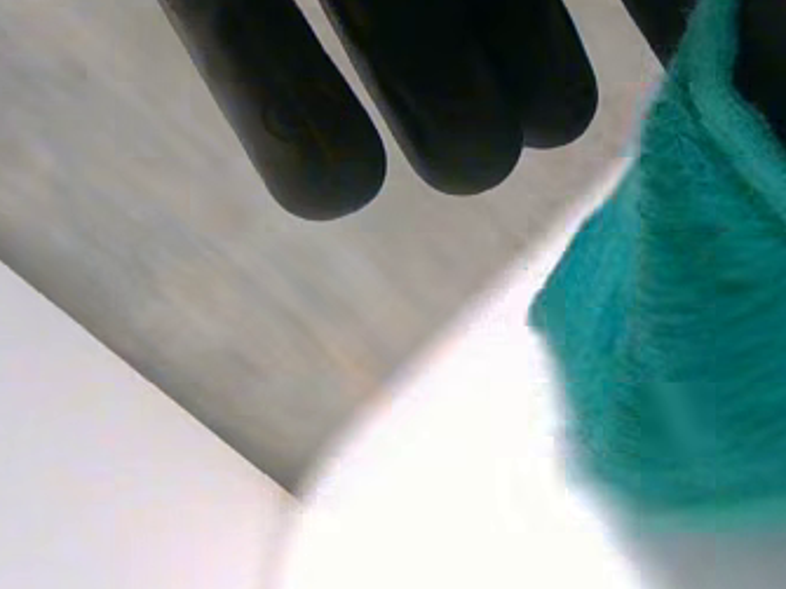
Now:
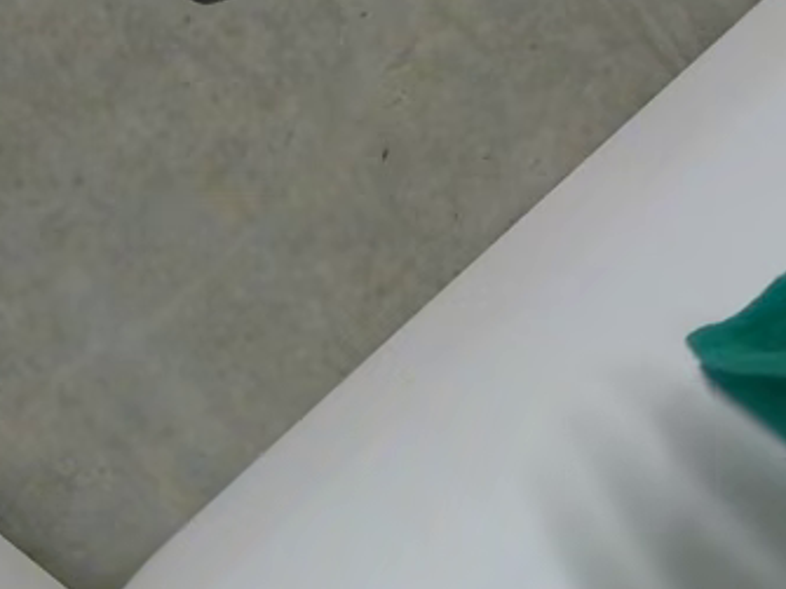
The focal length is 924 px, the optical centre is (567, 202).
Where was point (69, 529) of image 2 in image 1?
[254, 409]
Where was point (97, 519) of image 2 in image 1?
[281, 400]
